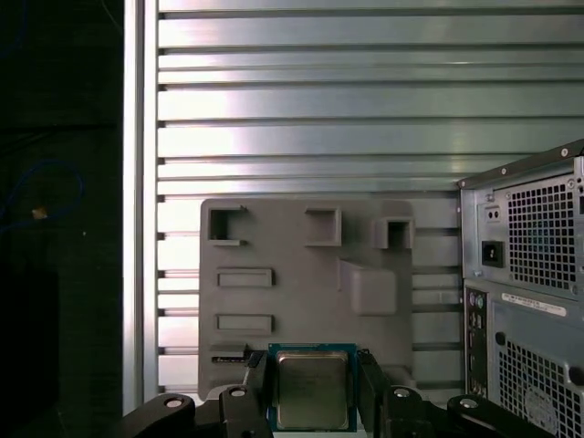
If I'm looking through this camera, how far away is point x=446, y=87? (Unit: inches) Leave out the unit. 15.2
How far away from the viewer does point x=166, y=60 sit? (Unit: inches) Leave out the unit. 15.3
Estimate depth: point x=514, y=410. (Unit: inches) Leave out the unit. 11.3
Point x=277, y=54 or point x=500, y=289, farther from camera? point x=277, y=54
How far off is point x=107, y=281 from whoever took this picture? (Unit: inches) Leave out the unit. 48.0
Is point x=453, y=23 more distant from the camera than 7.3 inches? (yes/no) Yes.
